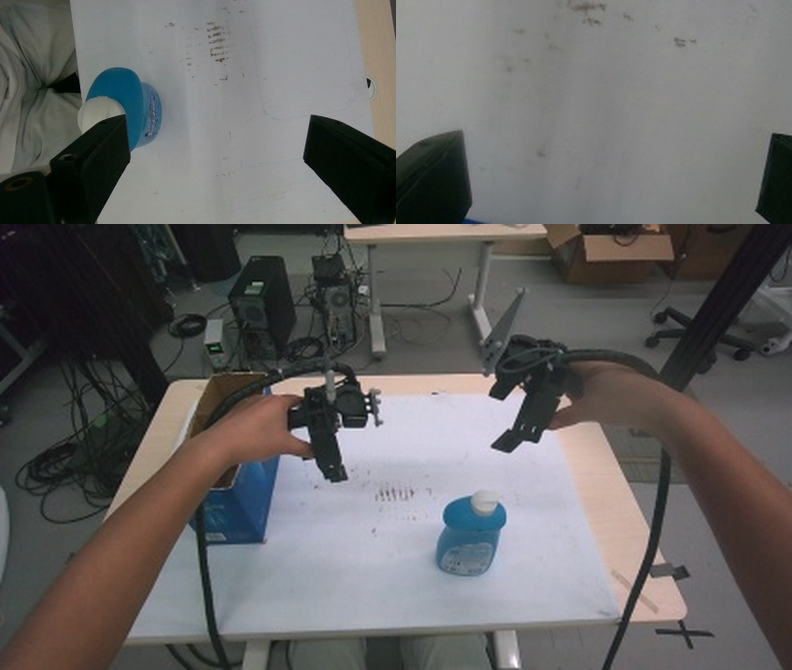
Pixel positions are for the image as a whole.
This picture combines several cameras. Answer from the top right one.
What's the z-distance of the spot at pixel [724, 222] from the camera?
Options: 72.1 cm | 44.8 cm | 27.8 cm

27.8 cm

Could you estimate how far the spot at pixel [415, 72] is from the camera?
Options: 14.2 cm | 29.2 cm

29.2 cm

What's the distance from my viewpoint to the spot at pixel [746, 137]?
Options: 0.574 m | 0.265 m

0.265 m

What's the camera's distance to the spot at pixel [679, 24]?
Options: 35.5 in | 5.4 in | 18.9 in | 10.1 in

10.1 in

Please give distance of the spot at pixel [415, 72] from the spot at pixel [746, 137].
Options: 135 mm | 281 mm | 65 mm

281 mm

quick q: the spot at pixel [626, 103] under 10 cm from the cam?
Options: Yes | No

No

